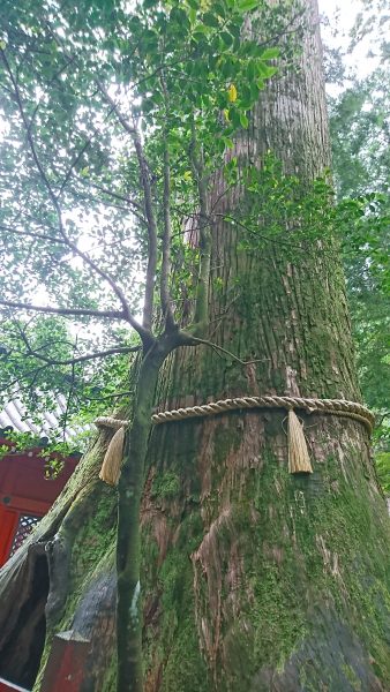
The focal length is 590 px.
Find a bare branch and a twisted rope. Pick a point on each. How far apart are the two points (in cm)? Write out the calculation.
Bare branch: pixel (167, 224), depth: about 412.3 cm
Twisted rope: pixel (256, 404), depth: about 448.3 cm
Difference across the image: about 145.0 cm
Depth difference = 448.3 - 412.3 = 36.0 cm
Total distance = sqrt(difference across the image^2 + depth difference^2) = sqrt(145.0^2 + 36.0^2) = 149.4 cm
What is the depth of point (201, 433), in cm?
466.3
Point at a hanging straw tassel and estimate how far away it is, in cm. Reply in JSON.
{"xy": [297, 446], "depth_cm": 421.5}
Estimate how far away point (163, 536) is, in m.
4.247
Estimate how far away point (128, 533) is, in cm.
313.0
